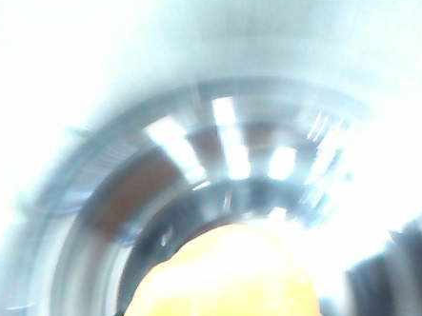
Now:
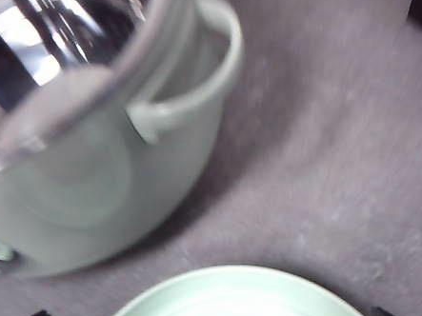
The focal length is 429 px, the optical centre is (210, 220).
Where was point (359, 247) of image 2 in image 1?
out of view
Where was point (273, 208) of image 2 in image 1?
out of view
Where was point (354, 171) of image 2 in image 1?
out of view
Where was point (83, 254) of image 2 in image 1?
out of view
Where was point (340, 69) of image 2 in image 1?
out of view
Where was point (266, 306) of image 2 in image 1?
out of view
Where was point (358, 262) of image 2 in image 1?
out of view
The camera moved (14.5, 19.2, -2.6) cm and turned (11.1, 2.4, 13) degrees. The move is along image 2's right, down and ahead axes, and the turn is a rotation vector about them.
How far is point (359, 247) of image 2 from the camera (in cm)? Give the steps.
Same point in image 1: out of view, so can't triangulate
Depth ≈ 27.6 cm
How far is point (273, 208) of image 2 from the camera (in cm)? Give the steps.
Same point in image 1: out of view, so can't triangulate
Depth ≈ 29.7 cm
